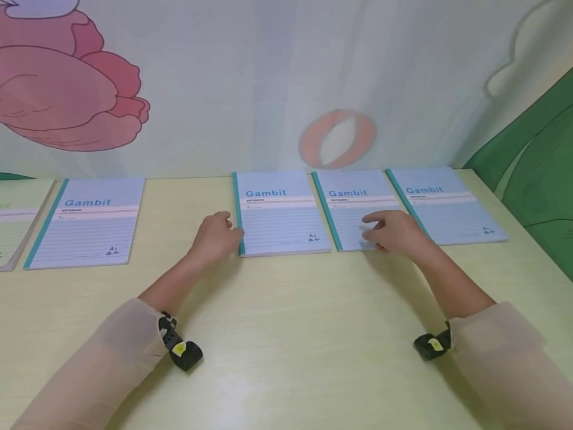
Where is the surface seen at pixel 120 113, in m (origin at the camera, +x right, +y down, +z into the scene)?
(-0.253, -0.173, 0.453)

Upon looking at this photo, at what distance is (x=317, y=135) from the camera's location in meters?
0.560

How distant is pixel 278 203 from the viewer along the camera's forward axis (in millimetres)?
552

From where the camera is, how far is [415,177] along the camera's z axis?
66.0 cm

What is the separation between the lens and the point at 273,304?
1.388 ft

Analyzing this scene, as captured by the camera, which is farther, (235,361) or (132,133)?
(132,133)

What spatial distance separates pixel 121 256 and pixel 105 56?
1.007 feet

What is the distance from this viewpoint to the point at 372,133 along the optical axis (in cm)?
58.0

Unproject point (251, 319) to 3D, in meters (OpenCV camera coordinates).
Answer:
(-0.046, 0.154, 0.406)

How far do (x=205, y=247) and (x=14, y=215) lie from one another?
1.204ft

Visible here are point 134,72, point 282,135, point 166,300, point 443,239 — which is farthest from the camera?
point 282,135

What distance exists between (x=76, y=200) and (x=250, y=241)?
32.2 cm

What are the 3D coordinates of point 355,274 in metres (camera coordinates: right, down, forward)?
(0.104, 0.099, 0.475)

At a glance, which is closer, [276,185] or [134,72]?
[134,72]

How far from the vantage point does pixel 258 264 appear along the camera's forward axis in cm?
46.8

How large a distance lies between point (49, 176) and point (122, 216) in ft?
0.620

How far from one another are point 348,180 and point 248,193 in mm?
205

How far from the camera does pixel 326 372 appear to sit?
371mm

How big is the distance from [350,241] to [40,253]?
1.580 feet

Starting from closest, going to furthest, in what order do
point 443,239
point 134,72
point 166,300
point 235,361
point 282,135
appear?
point 166,300
point 235,361
point 134,72
point 443,239
point 282,135

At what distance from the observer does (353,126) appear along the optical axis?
0.560m

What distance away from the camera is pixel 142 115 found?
46.5 cm

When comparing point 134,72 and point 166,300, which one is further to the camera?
point 134,72
